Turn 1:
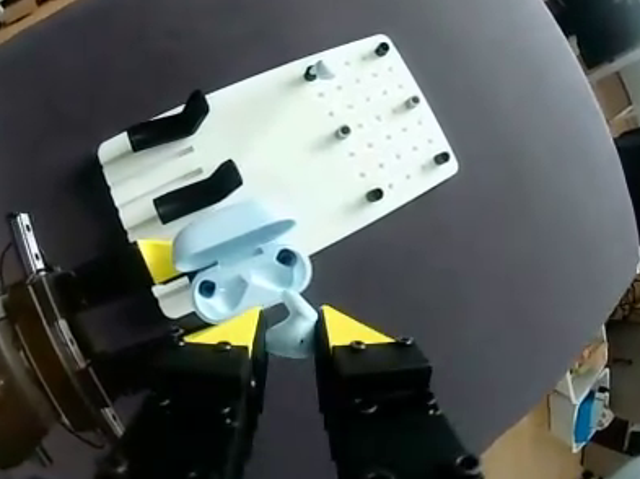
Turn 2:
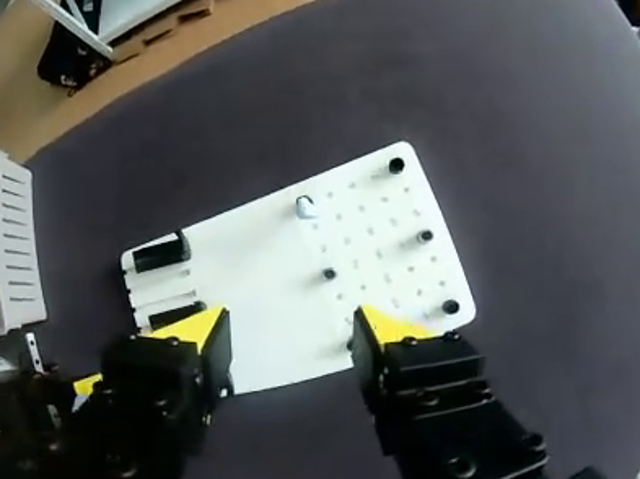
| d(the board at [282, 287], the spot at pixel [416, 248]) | 11 cm |
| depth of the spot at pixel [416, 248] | 27 cm |
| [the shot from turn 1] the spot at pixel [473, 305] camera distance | 33 cm |
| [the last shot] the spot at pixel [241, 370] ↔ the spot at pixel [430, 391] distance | 24 cm |
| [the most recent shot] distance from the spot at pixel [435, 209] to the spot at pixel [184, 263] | 22 cm |
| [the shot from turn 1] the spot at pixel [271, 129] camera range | 27 cm |
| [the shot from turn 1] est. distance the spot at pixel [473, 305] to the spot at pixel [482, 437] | 18 cm |
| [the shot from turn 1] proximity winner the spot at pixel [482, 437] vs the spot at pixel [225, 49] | The spot at pixel [225, 49] |
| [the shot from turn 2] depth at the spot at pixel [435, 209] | 27 cm |
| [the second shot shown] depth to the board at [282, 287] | 28 cm |
